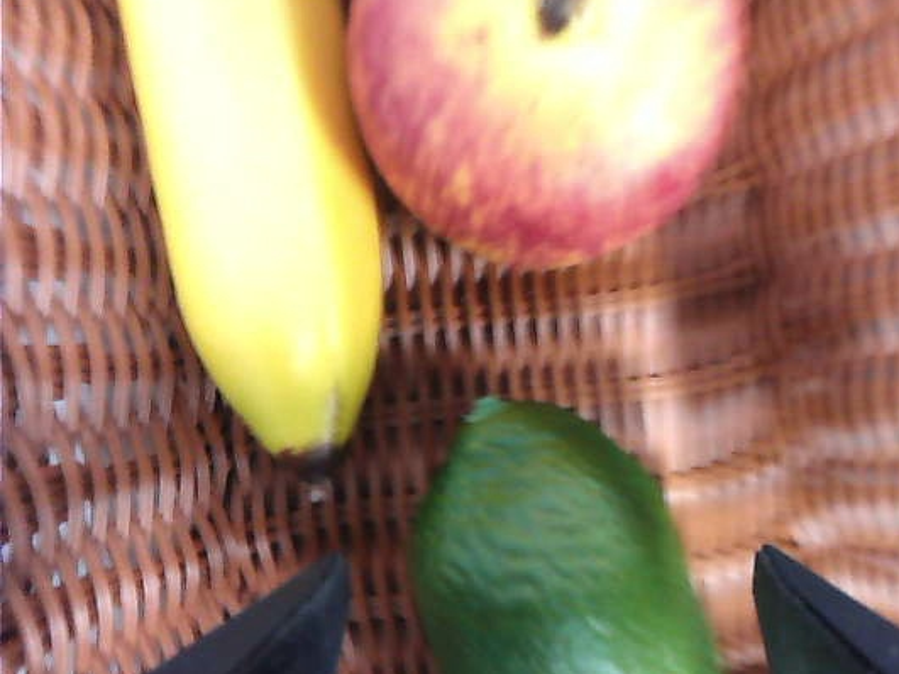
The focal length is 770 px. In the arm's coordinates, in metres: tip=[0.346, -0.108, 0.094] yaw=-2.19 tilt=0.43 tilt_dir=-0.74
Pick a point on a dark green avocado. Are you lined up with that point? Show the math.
Dark green avocado: at (566, 613)
Spot straight below the gripper: (557, 563)
Gap right in the image ~ 0.002 m
Gap up in the image ~ -0.007 m
Image right, in the arm's axes = (cos(yaw), sin(yaw)) = (cos(-2.19), sin(-2.19)) = (-0.580, -0.814)
Image up, in the arm's axes = (-sin(yaw), cos(yaw)) = (0.814, -0.580)
Move = gap right * image right + gap up * image up = 0.002 * (-0.580, -0.814) + (-0.007) * (0.814, -0.580) = (-0.007, 0.002) m
Target = tip + move = (0.346, -0.108) + (-0.007, 0.002) = (0.339, -0.106) m
Length of the move = sqrt((-0.007)**2 + 0.002**2) = 0.007 m
Lined up (within 0.02 m)? 0.007 < 0.02, so yes
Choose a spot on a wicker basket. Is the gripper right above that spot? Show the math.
Wicker basket: at (847, 370)
Spot straight below the gripper: (557, 563)
Gap right in the image ~ 0.065 m
Gap up in the image ~ 0.036 m
Image right, in the arm's axes = (cos(yaw), sin(yaw)) = (cos(-2.19), sin(-2.19)) = (-0.580, -0.814)
Image up, in the arm's axes = (-sin(yaw), cos(yaw)) = (0.814, -0.580)
Move = gap right * image right + gap up * image up = 0.065 * (-0.580, -0.814) + 0.036 * (0.814, -0.580) = (-0.008, -0.074) m
Target = tip + move = (0.346, -0.108) + (-0.008, -0.074) = (0.338, -0.182) m
Length of the move = sqrt((-0.008)**2 + (-0.074)**2) = 0.074 m
Lined up (within 0.02 m)? 0.074 >= 0.02, so no
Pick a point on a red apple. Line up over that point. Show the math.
Red apple: at (542, 107)
Spot straight below the gripper: (557, 563)
Gap right in the image ~ -0.003 m
Gap up in the image ~ 0.073 m
Image right, in the arm's axes = (cos(yaw), sin(yaw)) = (cos(-2.19), sin(-2.19)) = (-0.580, -0.814)
Image up, in the arm's axes = (-sin(yaw), cos(yaw)) = (0.814, -0.580)
Move = gap right * image right + gap up * image up = -0.003 * (-0.580, -0.814) + 0.073 * (0.814, -0.580) = (0.061, -0.040) m
Target = tip + move = (0.346, -0.108) + (0.061, -0.040) = (0.407, -0.148) m
Length of the move = sqrt(0.061**2 + (-0.040)**2) = 0.073 m
Lined up already (within 0.02 m)? 0.073 >= 0.02, so no
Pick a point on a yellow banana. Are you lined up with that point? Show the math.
Yellow banana: at (253, 200)
Spot straight below the gripper: (557, 563)
Gap right in the image ~ -0.054 m
Gap up in the image ~ 0.065 m
Image right, in the arm's axes = (cos(yaw), sin(yaw)) = (cos(-2.19), sin(-2.19)) = (-0.580, -0.814)
Image up, in the arm's axes = (-sin(yaw), cos(yaw)) = (0.814, -0.580)
Move = gap right * image right + gap up * image up = -0.054 * (-0.580, -0.814) + 0.065 * (0.814, -0.580) = (0.084, 0.006) m
Target = tip + move = (0.346, -0.108) + (0.084, 0.006) = (0.430, -0.102) m
Length of the move = sqrt(0.084**2 + 0.006**2) = 0.084 m
Lined up (within 0.02 m)? 0.084 >= 0.02, so no
